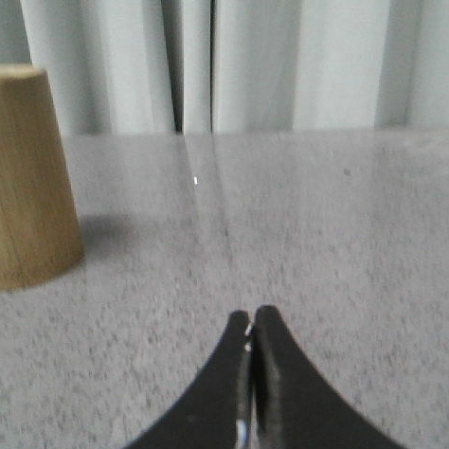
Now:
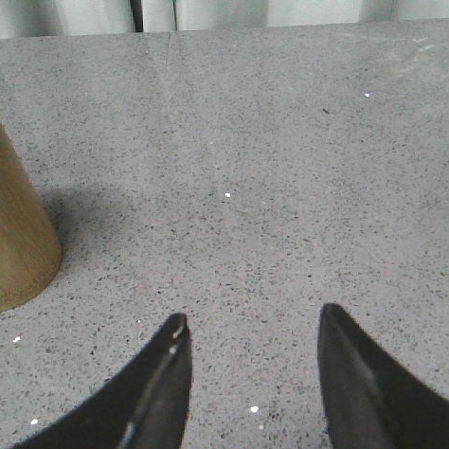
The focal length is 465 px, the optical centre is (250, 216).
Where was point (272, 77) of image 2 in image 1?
[296, 154]
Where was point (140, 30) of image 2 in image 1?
[179, 132]
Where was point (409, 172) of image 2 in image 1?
[434, 207]
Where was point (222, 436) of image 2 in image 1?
hidden
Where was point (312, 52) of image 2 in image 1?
[332, 141]
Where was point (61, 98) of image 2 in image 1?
[102, 165]
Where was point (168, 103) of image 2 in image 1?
[199, 167]
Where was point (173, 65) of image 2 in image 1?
[206, 148]
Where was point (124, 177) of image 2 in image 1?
[152, 208]
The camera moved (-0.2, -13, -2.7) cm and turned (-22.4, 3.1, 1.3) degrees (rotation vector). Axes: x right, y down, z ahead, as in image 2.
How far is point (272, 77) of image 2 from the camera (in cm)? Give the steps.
Same point in image 1: (296, 154)
Lens distortion: small
With the camera's turn undone = (296, 154) rotated by (22.4, -3.1, -1.3) degrees = (271, -53)
Shift in y = -53 − 77 = -130 px
Pixels from centre = -53 − 216 = -269 px
Depth = (focal length × move down − pixels from centre × move ahead) / shift = (465 × (-13) − (-269) × (-2.7)) / (-130) = (-6045 − 726.3) / (-130) = -6771.3 / (-130) = 52.1 cm
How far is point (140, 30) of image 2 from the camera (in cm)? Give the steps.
Same point in image 1: (179, 132)
Lens distortion: small
With the camera's turn undone = (179, 132) rotated by (22.4, -3.1, -1.3) degrees = (134, -82)
Shift in y = -82 − 30 = -112 px
Pixels from centre = -82 − 216 = -298 px
Depth = (focal length × move down − pixels from centre × move ahead) / shift = (465 × (-13) − (-298) × (-2.7)) / (-112) = (-6045 − 804.6) / (-112) = -6849.6 / (-112) = 61.2 cm
